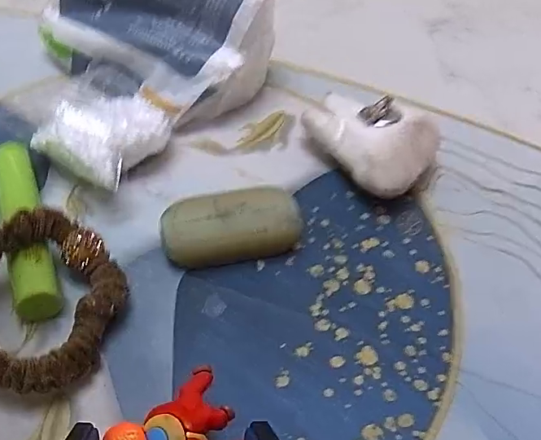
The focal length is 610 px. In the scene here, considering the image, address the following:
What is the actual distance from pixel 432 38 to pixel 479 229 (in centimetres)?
15.6

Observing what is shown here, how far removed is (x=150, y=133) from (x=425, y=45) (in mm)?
193

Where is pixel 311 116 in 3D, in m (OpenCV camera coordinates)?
(0.019, -0.045, 0.263)

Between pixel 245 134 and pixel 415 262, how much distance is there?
95 mm

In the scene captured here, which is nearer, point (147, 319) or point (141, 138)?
point (147, 319)

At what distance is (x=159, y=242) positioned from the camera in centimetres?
22.8

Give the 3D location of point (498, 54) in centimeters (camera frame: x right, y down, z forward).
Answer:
(14.6, -10.6, 35.9)

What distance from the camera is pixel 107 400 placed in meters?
0.183

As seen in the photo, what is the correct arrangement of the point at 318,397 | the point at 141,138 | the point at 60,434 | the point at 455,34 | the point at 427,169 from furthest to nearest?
the point at 455,34, the point at 427,169, the point at 141,138, the point at 318,397, the point at 60,434

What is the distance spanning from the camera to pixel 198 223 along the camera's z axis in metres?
0.217

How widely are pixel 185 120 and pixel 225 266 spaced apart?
0.256 feet

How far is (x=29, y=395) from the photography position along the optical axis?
179 millimetres

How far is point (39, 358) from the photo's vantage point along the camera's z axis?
0.579 ft

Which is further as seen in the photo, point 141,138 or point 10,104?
point 10,104

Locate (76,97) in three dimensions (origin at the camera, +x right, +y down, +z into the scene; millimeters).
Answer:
(-92, -61, 283)

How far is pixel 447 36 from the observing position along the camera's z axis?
36.3 cm

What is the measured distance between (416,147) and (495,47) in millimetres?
166

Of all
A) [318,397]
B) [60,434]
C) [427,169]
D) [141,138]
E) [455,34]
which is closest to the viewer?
[60,434]

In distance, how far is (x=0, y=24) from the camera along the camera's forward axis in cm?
32.8

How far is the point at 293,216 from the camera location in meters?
0.226

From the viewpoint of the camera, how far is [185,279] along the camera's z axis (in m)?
0.218

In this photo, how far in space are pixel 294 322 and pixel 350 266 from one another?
35 millimetres

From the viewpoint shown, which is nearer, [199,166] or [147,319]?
[147,319]
